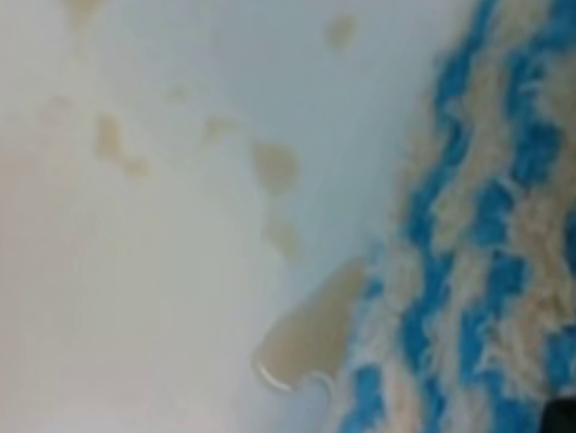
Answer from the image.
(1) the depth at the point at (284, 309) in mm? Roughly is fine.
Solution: ~160 millimeters.
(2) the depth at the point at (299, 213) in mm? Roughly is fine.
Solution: ~159 millimeters.
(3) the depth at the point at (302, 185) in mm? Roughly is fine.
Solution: ~159 millimeters.
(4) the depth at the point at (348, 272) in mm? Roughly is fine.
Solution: ~157 millimeters.
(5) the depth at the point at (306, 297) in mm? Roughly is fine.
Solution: ~159 millimeters.
